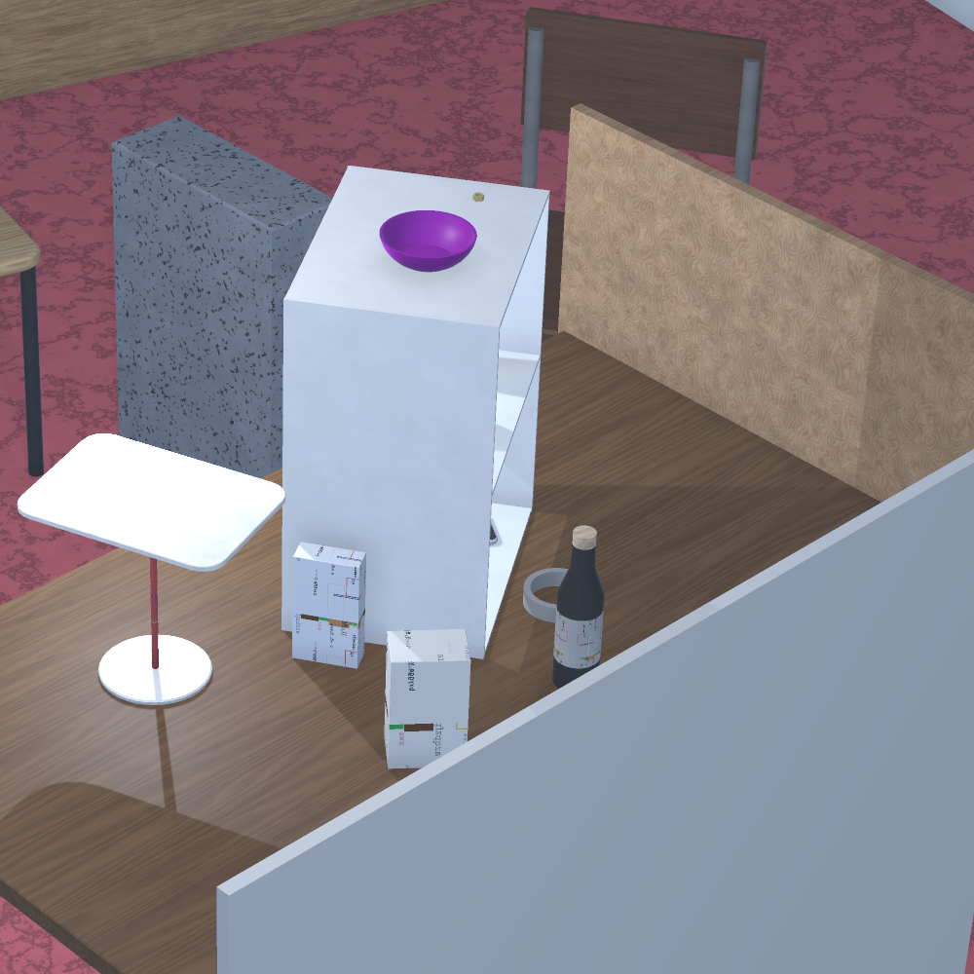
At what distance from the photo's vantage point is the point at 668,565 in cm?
465.2

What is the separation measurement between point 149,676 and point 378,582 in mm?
318

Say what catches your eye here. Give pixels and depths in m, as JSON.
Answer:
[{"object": "box", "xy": [426, 695], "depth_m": 4.200}]

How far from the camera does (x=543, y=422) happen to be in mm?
4943

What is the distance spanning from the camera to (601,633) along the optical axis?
4378 millimetres

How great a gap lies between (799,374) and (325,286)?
2.849ft

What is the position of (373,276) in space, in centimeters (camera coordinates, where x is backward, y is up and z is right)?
(-427.3, 26.3, -14.2)

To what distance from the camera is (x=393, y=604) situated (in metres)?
4.436

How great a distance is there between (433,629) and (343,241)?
0.521 m

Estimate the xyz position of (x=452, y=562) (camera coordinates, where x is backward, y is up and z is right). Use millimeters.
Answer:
(-4383, -97, -44)

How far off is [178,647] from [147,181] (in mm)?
1508

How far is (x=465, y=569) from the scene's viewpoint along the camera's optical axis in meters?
4.385

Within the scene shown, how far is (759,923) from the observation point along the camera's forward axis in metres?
4.555

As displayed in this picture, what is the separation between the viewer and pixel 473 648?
445.0cm

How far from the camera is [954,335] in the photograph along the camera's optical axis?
180.36 inches

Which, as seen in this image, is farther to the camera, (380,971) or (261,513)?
(261,513)

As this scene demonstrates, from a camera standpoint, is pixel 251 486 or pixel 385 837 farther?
pixel 251 486

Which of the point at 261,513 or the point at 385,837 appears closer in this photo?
the point at 385,837
